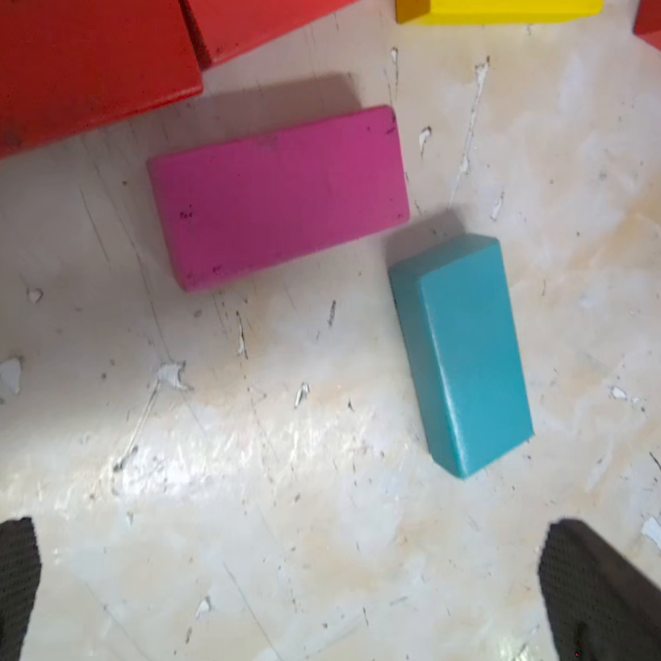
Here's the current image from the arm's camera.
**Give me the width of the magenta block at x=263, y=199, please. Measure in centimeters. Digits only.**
2.7

